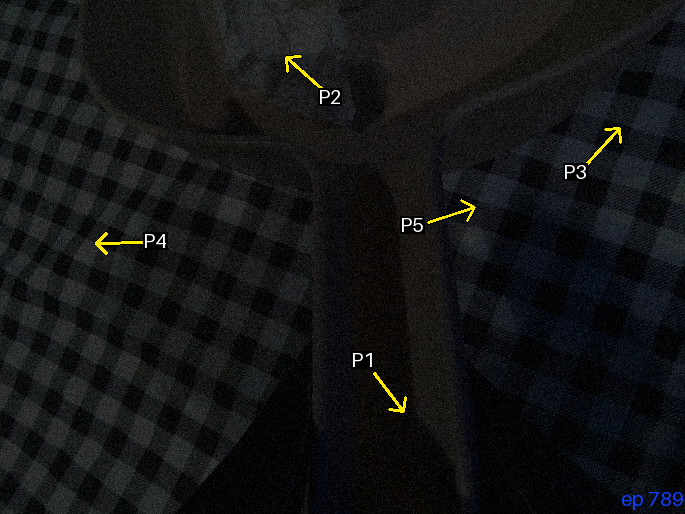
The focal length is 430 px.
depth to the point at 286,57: 15.9 cm
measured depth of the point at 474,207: 16.1 cm
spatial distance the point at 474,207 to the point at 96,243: 16.8 cm
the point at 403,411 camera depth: 8.5 cm
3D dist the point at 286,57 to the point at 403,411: 13.4 cm
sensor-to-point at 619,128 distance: 15.2 cm
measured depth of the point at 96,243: 19.7 cm
